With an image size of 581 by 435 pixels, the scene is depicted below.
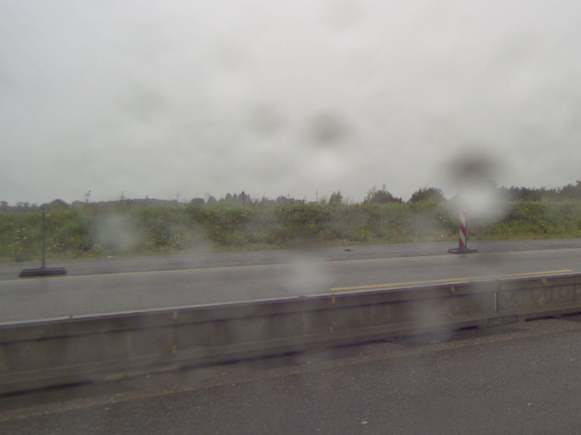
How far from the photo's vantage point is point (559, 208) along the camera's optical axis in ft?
94.8

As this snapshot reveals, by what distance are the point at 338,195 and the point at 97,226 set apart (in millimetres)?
11044

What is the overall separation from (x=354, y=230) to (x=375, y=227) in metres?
1.74

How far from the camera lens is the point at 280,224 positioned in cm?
2177

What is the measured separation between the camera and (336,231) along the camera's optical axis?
73.7 ft

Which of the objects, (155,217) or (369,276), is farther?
(155,217)

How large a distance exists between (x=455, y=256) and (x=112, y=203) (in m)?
13.9

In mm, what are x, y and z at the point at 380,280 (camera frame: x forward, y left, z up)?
(9516, -1557, -1033)

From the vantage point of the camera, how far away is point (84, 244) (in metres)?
18.8

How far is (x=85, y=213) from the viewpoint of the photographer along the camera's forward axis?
65.5 feet

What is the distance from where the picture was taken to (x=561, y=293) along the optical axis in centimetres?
681

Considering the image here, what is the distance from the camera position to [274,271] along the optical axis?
10707 millimetres

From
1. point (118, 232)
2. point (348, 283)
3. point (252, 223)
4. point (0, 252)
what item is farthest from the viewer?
point (252, 223)

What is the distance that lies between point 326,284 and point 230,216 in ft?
43.0

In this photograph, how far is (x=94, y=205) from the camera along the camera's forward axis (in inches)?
816

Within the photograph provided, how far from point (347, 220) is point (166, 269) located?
12960 mm

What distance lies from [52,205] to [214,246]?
7940 mm

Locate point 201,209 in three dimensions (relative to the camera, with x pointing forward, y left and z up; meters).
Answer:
(21.52, 3.30, 0.30)

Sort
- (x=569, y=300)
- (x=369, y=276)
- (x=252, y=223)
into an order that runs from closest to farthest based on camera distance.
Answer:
(x=569, y=300)
(x=369, y=276)
(x=252, y=223)

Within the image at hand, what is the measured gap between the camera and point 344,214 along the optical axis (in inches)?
928

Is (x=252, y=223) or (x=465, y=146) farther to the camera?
(x=252, y=223)

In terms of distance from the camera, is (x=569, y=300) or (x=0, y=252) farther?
(x=0, y=252)

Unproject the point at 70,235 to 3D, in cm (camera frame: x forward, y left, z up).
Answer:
(1761, 652, -51)
